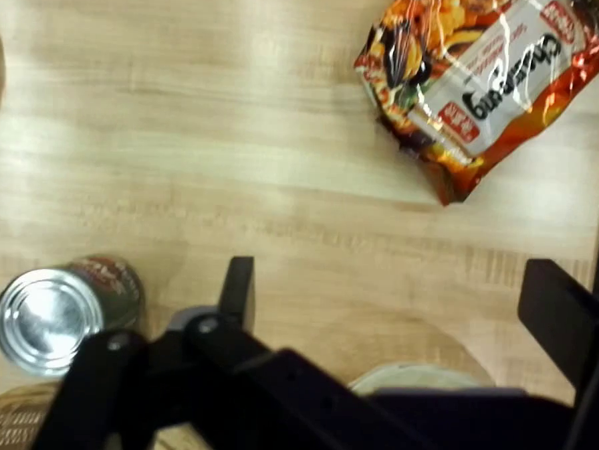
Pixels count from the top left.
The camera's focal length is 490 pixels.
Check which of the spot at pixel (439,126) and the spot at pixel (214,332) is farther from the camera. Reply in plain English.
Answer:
It's the spot at pixel (439,126).
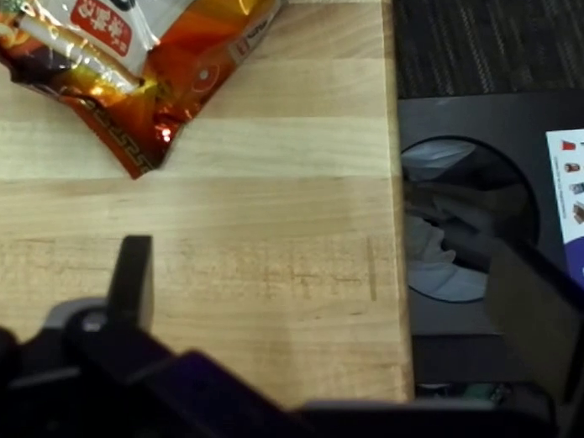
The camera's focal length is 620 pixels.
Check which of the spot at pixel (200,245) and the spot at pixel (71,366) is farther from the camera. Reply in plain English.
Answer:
It's the spot at pixel (200,245).
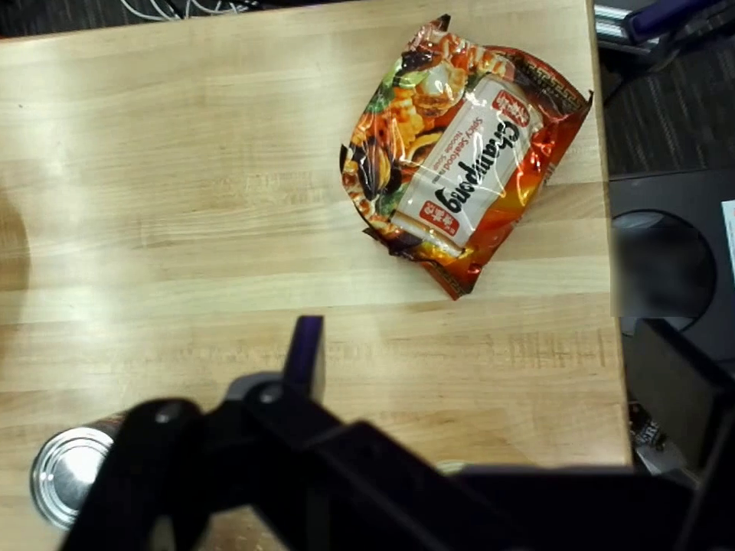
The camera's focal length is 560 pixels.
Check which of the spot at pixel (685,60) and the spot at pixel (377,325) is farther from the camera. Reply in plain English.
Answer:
It's the spot at pixel (685,60).
